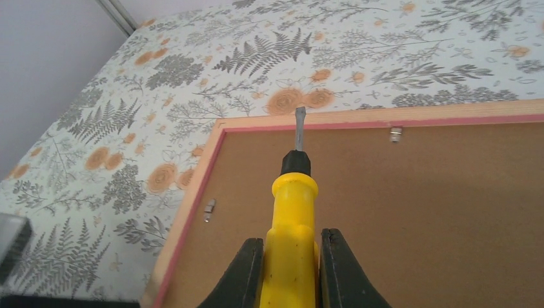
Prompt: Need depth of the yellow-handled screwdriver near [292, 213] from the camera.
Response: 9.8 cm

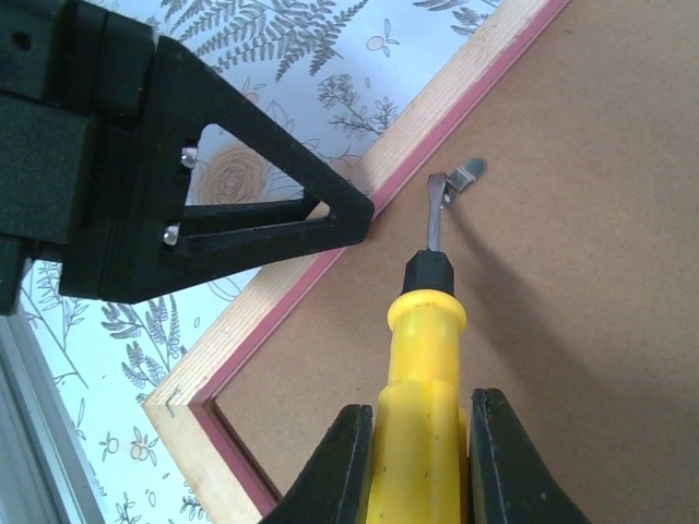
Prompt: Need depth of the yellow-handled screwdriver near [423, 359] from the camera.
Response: 9.7 cm

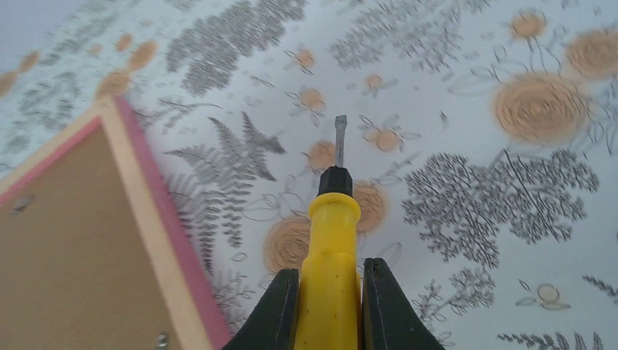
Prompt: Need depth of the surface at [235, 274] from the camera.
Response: 17.9 cm

